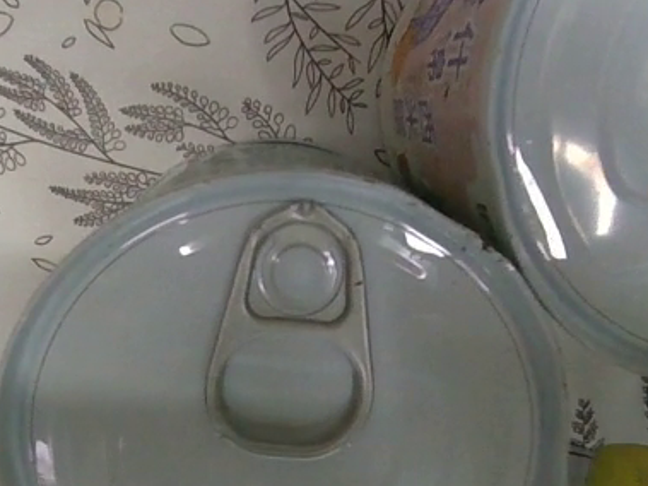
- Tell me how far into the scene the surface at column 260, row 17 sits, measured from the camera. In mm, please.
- 131 mm
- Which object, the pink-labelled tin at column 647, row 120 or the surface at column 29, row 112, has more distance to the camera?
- the surface at column 29, row 112
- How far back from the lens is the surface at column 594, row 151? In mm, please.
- 83 mm
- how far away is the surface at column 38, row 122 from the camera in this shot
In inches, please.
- 5.1 in
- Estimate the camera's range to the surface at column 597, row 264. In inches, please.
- 3.4 in
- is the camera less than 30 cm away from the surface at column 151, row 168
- yes
